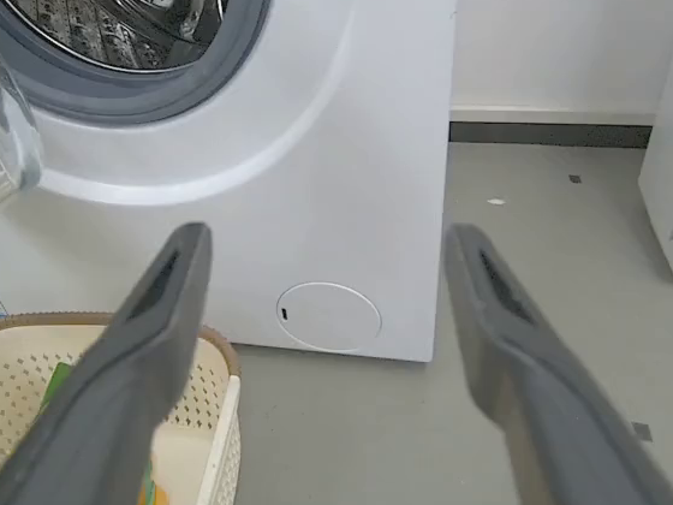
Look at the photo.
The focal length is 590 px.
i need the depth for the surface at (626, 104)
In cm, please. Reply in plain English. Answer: The camera sees the surface at (626, 104) at a depth of 94 centimetres.
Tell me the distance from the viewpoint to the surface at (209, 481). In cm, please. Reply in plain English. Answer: Measured from the camera, the surface at (209, 481) is 43 centimetres away.
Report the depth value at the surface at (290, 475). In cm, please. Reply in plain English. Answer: The surface at (290, 475) is at a depth of 61 centimetres.
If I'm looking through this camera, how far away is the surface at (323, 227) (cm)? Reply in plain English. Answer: The surface at (323, 227) lies at roughly 56 centimetres from the camera.
